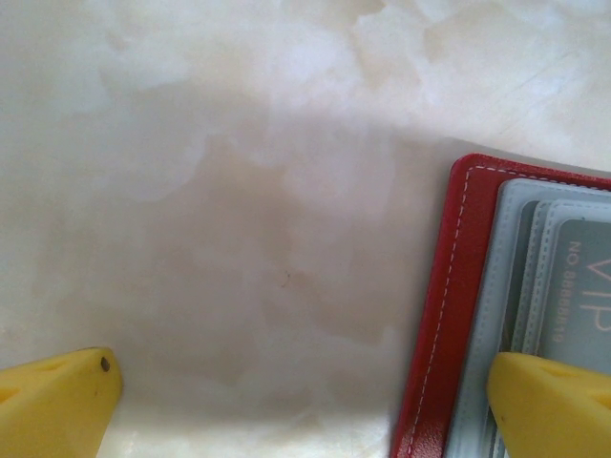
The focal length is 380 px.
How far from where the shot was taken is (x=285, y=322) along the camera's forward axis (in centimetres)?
9.7

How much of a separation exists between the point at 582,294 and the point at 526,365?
2.4 centimetres

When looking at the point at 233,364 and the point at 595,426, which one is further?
the point at 233,364

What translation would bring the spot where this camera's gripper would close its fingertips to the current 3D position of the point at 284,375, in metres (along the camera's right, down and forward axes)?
(-0.005, 0.003, 0.005)

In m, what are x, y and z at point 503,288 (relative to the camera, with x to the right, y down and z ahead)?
(0.050, 0.014, 0.090)

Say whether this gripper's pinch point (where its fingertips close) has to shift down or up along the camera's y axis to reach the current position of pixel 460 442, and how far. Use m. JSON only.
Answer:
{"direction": "down", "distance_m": 0.020}

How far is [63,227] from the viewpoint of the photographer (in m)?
0.090

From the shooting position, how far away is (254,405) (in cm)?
9.9

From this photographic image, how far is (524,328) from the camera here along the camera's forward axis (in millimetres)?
90

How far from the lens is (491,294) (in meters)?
0.091

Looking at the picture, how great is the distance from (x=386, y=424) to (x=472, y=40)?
0.103 meters

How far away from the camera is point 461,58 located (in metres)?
0.093

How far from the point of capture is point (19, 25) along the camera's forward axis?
8.4cm

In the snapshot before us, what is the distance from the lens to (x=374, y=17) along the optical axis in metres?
0.090

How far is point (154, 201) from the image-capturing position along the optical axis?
0.091 metres

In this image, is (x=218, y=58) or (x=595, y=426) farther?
(x=218, y=58)

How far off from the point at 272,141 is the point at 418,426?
3.23 inches

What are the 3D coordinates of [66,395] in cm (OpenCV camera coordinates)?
(-4.7, 3.3, 7.6)

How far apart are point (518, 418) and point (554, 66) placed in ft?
0.283

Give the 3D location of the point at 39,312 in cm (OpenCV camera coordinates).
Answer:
(-6.4, 2.0, 9.1)

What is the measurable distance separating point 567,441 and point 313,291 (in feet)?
0.191

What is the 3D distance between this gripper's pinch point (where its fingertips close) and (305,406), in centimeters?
1.4

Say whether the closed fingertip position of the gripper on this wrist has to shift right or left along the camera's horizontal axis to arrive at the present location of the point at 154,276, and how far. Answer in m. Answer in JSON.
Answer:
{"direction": "left", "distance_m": 0.037}

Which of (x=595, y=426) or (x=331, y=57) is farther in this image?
(x=331, y=57)

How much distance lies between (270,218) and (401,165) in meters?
0.035
